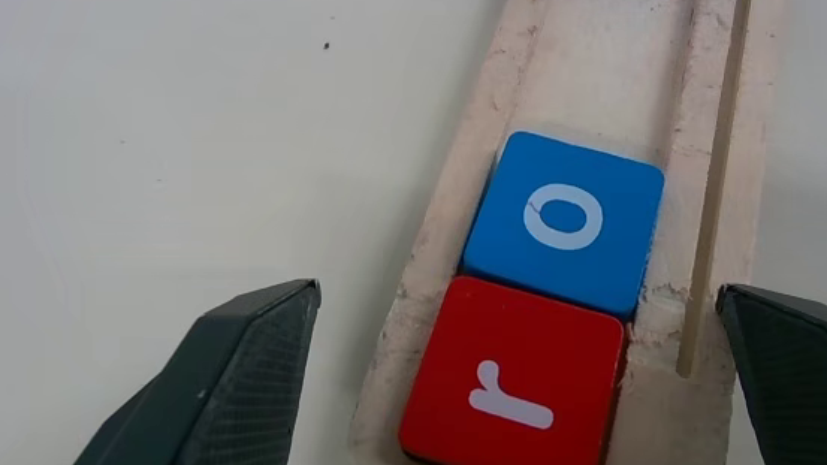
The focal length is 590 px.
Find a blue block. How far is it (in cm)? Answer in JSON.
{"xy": [563, 228], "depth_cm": 10.6}
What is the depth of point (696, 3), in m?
0.134
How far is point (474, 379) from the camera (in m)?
0.095
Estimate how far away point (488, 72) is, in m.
0.127
